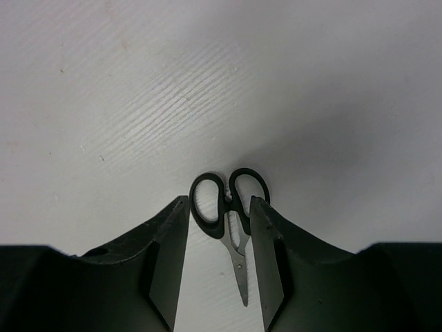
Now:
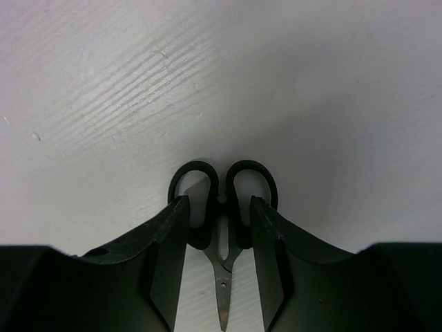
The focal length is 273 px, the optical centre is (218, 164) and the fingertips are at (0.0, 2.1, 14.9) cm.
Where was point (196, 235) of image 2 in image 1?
[213, 227]
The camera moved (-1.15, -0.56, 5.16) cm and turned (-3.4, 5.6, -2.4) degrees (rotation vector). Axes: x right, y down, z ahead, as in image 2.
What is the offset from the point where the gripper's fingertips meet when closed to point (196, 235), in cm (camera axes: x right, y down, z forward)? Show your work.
Same point in image 1: (213, 227)
Lens distortion: small
Without the rotation = (213, 227) rotated by (3.4, -5.6, 2.4) degrees = (184, 210)
Parallax in y = 210 - 235 = -25 px
Pixels from centre = 210 - 164 = 46 px
Depth = (focal length × move down - pixels from centre × move ahead) / parallax = (273 × (-0.56) - 46 × 5.16) / (-25) = (-152.88 - 237.36) / (-25) = -390.24 / (-25) = 15.6 cm
Right of the camera = (x - centre x) × depth / focal length = (196 - 218) × 15.6 / 273 = -1.3 cm
Down from the camera = (y - centre y) × depth / focal length = (235 - 164) × 15.6 / 273 = 4.1 cm
Offset = (right, down, depth) - fingertips = (-1.3, 4.1, 15.6) - (0.0, 2.1, 14.9) = (-1.3, 2.0, 0.7) cm
Is that point where the fingertips would close? maybe
